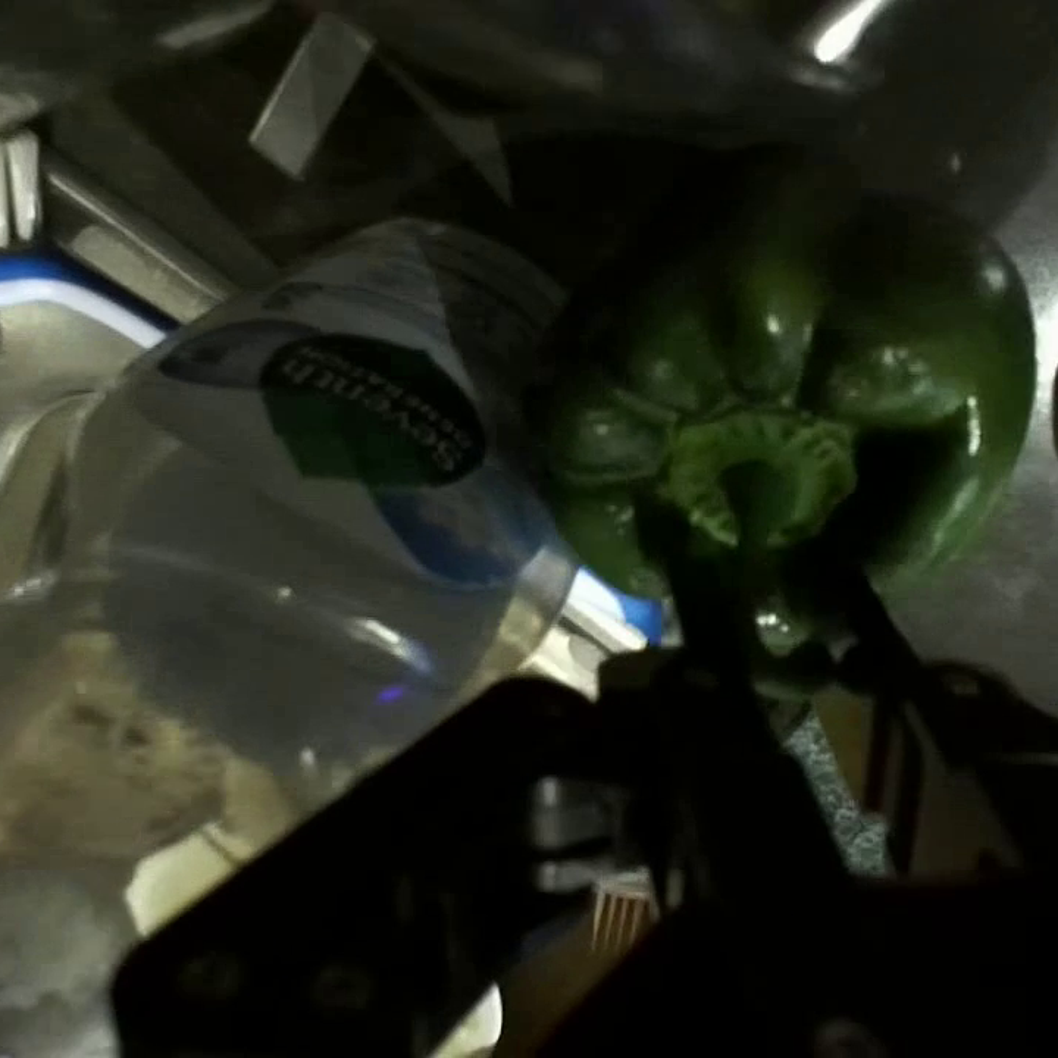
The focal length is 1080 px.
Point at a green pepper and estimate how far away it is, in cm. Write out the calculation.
Position in the image: (791, 406)
Endpoints: (718, 560), (871, 193)
Size in the image = √((871 - 718)² + (560 - 193)²) = 398 px
Physical size ≈ 6.3 cm
Distance from the camera = focal length · physical size / size in the image = 1080 · 6.3 / 398 = 17.1 cm
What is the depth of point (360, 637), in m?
0.151
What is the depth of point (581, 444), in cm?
17.1
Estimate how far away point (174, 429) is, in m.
0.160
